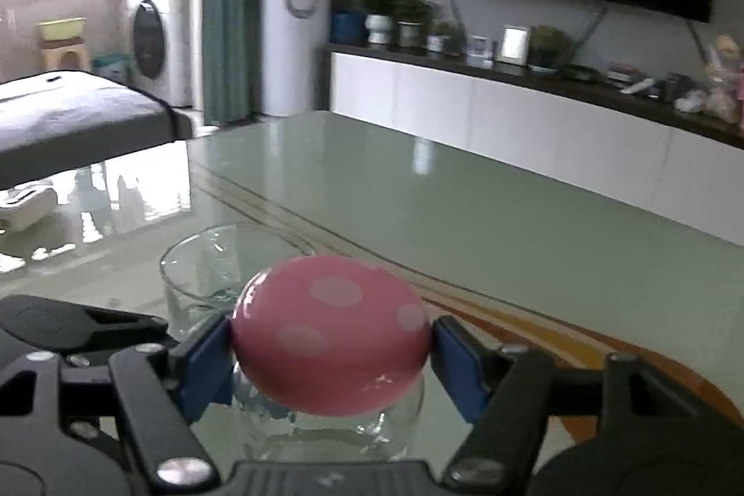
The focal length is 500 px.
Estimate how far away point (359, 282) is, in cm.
13.6
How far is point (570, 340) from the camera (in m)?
0.33
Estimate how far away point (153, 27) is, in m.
2.62
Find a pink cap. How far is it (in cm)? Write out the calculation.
Location: (333, 337)
Edges: (234, 312), (425, 360)
Span in pixels = sqrt((425 - 234)^2 + (360 - 312)^2) = 197 px
True span: about 5.1 cm
Distance from the camera = focal length * true span / span in pixels = 500 * 5.1 / 197 = 12.9 cm
